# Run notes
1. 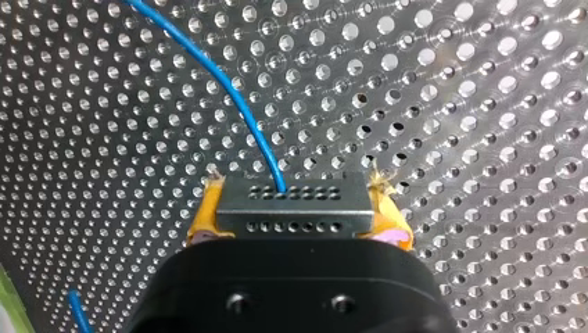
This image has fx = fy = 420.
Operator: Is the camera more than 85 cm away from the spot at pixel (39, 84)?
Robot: No.
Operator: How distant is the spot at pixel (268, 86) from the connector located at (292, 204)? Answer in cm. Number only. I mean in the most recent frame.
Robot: 17.2
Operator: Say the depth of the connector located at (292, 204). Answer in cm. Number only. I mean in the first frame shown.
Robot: 11.1
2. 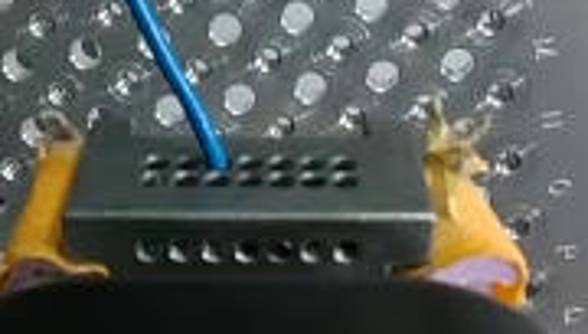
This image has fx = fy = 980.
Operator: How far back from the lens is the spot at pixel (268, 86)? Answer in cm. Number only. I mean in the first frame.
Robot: 26.9
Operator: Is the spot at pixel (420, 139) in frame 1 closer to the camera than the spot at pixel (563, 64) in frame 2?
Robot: Yes.
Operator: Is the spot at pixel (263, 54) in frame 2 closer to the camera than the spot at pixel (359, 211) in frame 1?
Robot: No.
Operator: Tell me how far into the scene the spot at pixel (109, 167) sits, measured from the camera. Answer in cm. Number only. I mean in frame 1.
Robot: 35.2
